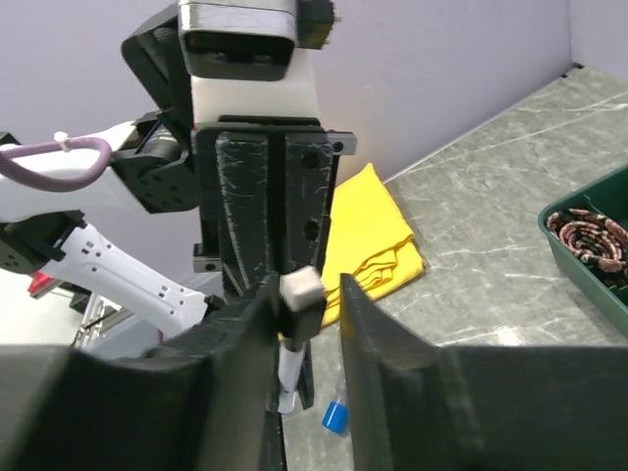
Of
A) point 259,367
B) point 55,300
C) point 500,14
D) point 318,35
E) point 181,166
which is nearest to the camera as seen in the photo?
point 259,367

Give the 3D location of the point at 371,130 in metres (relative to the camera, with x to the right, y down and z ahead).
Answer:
(0.097, -0.199, 0.750)

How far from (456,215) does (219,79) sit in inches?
20.59

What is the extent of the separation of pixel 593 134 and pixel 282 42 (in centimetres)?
61.9

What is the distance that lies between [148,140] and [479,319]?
0.428 meters

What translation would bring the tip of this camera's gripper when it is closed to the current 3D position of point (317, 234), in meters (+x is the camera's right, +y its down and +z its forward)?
(0.003, -0.018, 0.035)

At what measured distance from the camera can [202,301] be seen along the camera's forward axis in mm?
549

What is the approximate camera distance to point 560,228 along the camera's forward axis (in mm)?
449

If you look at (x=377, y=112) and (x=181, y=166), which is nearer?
(x=181, y=166)

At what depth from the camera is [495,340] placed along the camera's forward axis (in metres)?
0.464

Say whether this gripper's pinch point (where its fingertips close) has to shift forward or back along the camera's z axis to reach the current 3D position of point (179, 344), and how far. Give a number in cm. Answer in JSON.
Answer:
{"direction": "back", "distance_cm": 6.9}

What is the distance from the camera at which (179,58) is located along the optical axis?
213 mm

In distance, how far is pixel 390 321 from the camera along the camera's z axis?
96 millimetres

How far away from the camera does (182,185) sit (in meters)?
0.280

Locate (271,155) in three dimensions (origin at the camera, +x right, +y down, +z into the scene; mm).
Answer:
(-23, -35, 174)

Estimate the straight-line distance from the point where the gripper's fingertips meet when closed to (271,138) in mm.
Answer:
68

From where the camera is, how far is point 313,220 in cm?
18.2

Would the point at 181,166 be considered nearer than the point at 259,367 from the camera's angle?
No

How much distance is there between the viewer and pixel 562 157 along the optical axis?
58.5cm

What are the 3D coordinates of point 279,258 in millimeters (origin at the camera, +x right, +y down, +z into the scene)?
(-20, 12, 183)

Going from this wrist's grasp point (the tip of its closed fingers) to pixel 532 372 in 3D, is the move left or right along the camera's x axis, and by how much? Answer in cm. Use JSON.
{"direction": "right", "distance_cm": 2.3}

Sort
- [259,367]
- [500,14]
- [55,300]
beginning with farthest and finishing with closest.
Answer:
[55,300] > [500,14] > [259,367]

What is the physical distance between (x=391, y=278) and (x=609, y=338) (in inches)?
10.76

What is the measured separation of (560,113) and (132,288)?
0.714 metres

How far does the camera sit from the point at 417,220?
0.658 m

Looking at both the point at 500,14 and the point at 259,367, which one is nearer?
the point at 259,367

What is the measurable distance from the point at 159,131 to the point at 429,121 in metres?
0.596
